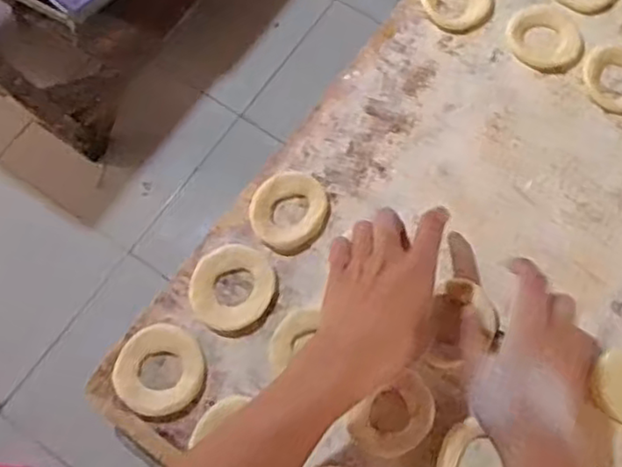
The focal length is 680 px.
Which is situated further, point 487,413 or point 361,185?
point 361,185

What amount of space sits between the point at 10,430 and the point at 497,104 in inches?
53.37

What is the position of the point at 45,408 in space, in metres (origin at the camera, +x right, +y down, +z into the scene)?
(-0.561, 0.369, 1.596)

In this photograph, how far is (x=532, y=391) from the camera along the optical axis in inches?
17.97

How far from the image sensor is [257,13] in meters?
1.755

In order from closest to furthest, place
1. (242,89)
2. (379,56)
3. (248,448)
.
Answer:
1. (248,448)
2. (379,56)
3. (242,89)

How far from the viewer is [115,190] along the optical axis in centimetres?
170.7

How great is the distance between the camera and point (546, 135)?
0.589 metres

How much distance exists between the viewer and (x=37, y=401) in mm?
1592

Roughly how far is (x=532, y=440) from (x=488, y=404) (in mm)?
36

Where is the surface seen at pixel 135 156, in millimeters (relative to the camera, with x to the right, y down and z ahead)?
(-421, -192, 1720)

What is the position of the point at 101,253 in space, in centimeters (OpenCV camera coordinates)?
(-47.8, 4.0, 166.9)

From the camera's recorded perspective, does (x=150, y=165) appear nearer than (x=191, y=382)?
No

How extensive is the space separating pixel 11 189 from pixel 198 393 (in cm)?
133.3

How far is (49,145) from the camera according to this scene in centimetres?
173.9

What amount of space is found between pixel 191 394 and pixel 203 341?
0.040m

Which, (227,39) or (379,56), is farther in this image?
(227,39)

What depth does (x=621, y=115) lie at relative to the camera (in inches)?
23.03

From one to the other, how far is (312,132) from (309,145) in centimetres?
1.4

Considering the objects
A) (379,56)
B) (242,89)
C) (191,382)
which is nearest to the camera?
(191,382)

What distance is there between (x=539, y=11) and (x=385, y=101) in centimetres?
17.7

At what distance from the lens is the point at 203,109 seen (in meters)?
1.658

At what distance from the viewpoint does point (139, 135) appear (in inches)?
67.24
